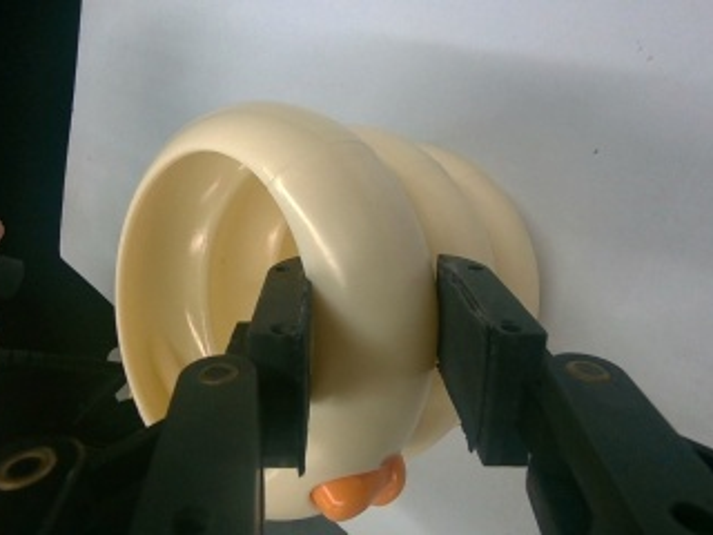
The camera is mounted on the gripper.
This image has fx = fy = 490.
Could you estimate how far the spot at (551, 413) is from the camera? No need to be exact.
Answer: 3 in.
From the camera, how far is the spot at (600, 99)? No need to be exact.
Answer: 6 in.
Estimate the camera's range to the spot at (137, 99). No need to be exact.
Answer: 12 in.
